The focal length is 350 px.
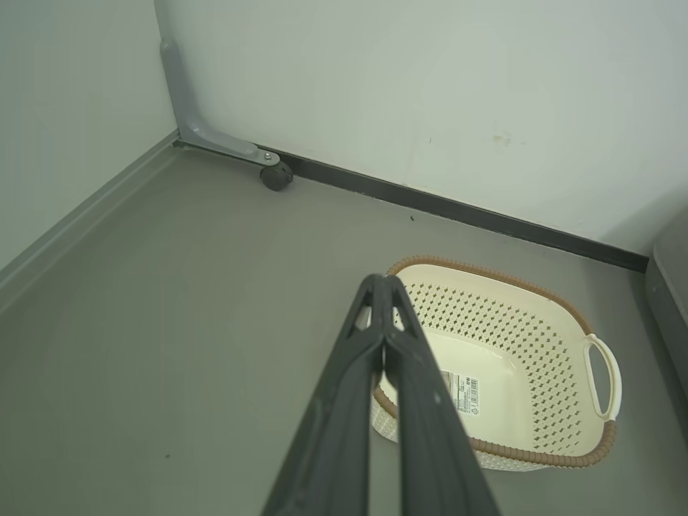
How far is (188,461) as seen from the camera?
1.377ft

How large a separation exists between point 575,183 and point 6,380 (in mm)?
958

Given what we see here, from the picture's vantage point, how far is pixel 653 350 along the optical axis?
59.8cm

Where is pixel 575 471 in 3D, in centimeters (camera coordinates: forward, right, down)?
(44.6, 33.3, 30.9)

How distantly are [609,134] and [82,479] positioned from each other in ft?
2.995

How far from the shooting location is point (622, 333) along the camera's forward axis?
61.7 centimetres

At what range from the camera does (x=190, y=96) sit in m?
0.714

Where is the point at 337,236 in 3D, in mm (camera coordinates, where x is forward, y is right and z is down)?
(699, -9, -43)

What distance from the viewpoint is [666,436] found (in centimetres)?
49.0

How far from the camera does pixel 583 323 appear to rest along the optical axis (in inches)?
17.31

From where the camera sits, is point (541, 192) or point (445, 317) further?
point (541, 192)

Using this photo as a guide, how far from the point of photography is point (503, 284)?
48.0 centimetres

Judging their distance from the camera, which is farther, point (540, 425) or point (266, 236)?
point (266, 236)

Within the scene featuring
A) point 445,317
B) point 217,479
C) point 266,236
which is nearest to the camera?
point 217,479

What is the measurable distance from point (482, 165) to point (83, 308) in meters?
0.723

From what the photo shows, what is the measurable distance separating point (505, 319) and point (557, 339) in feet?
0.257

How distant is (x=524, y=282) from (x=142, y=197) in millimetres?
699

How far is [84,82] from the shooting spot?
20.53 inches

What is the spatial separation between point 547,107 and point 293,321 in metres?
0.561

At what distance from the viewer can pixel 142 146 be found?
0.669 meters

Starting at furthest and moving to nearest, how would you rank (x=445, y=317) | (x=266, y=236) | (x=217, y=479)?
(x=266, y=236) → (x=445, y=317) → (x=217, y=479)

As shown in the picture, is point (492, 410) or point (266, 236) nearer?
point (492, 410)

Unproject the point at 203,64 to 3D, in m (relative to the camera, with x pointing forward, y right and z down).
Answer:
(0.692, -0.265, -0.367)
